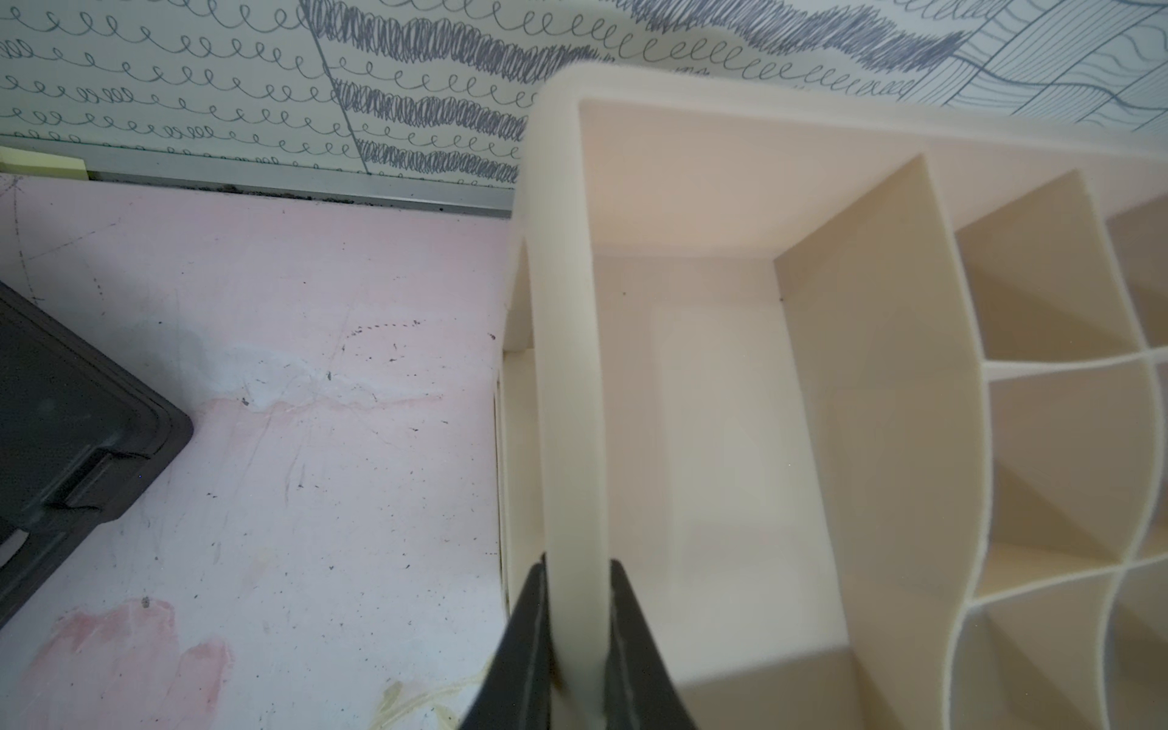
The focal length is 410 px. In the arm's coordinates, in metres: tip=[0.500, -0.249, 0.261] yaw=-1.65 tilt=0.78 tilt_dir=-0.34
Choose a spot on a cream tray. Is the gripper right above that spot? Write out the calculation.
Cream tray: pixel (713, 442)
Going straight down, the gripper lands at: (500, 511)
Offset right in the picture ≈ 0.043 m
Offset up in the picture ≈ 0.032 m
Picture right, in the arm's axes = (cos(yaw), sin(yaw)) = (cos(-1.65), sin(-1.65)) = (-0.079, -0.997)
Picture up, in the arm's axes = (-sin(yaw), cos(yaw)) = (0.997, -0.079)
Move = offset right × picture right + offset up × picture up = 0.043 × (-0.079, -0.997) + 0.032 × (0.997, -0.079) = (0.029, -0.045) m
Goal = tip + move = (0.500, -0.249) + (0.029, -0.045) = (0.529, -0.294) m
Length of the move = √(0.029² + (-0.045)²) = 0.054 m
Lined up (within 0.02 m)? 0.054 ≥ 0.02, so no
